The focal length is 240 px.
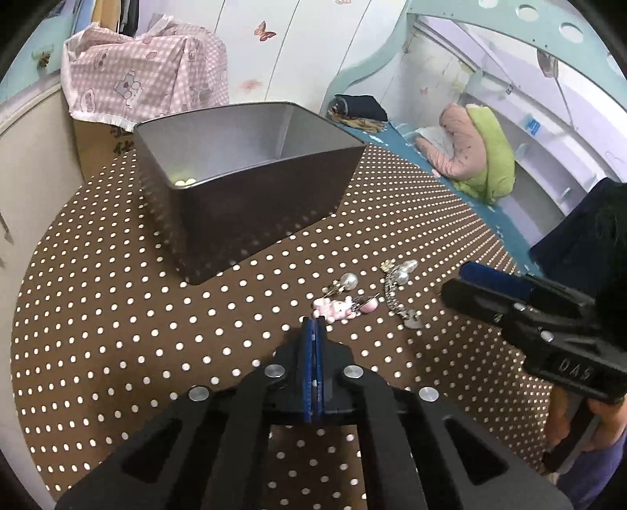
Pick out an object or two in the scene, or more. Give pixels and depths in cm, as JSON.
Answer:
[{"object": "brown polka-dot tablecloth", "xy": [118, 314], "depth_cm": 10.3}, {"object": "pearl earring", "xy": [347, 281], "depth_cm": 16.1}, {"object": "pink bear charm", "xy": [337, 308], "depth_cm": 14.9}, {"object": "heart tag", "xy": [413, 321], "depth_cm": 16.1}, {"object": "dark grey box", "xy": [251, 204], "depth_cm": 12.0}]

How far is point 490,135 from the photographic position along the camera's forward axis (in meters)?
1.046

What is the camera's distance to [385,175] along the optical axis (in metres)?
0.299

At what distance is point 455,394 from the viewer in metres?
0.131

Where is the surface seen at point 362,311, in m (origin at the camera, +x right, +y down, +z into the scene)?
(0.031, 0.031, 0.153)

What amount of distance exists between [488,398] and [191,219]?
0.233 m

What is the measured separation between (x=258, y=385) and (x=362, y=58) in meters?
1.743

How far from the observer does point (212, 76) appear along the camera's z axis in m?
0.717

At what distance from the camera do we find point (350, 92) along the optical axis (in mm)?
1315

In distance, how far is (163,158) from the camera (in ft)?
0.464

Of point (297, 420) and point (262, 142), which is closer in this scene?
point (297, 420)

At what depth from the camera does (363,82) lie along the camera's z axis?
4.150 ft

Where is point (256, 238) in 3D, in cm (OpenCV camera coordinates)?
(-3.6, -1.6, 14.8)

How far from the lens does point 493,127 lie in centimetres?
104.2

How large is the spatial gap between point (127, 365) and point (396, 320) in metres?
0.168

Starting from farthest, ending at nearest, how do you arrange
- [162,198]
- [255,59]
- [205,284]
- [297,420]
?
[255,59] → [205,284] → [162,198] → [297,420]

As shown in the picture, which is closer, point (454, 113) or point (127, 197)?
point (127, 197)

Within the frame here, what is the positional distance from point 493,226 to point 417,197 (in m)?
1.229
